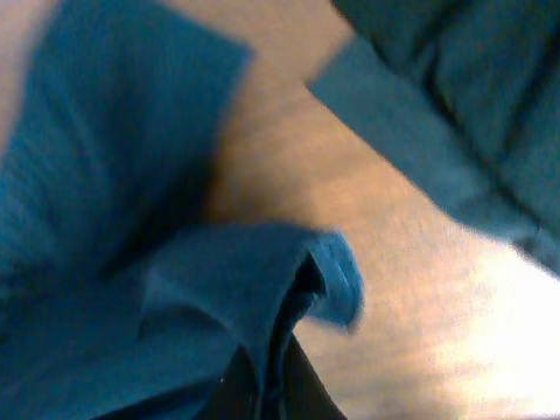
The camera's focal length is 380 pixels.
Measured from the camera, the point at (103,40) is 0.42m away.
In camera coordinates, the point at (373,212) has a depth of 0.34m.
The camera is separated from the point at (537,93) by 0.25m.
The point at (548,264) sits 0.29m from the camera.
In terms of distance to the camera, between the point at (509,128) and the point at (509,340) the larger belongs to the point at (509,340).
